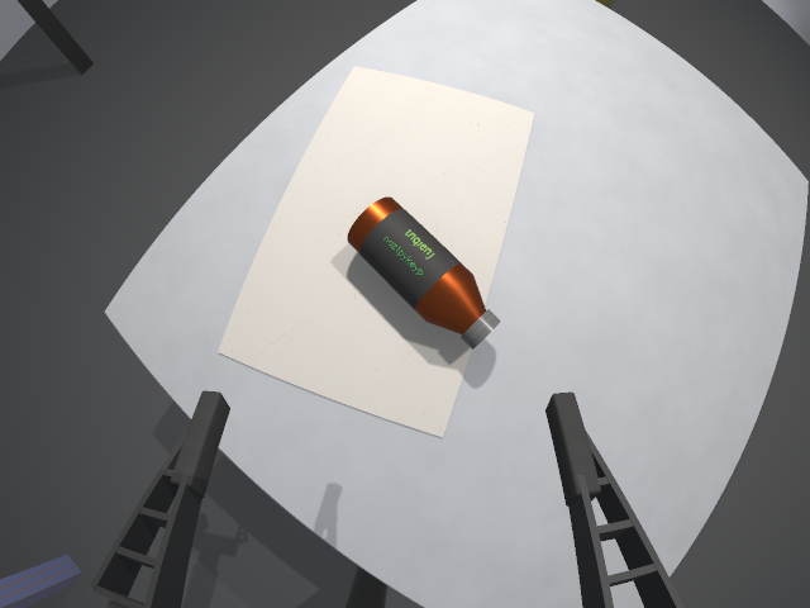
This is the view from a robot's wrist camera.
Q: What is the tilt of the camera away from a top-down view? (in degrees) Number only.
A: 12
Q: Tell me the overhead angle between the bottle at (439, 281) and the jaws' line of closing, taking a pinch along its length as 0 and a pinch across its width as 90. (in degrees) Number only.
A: 46
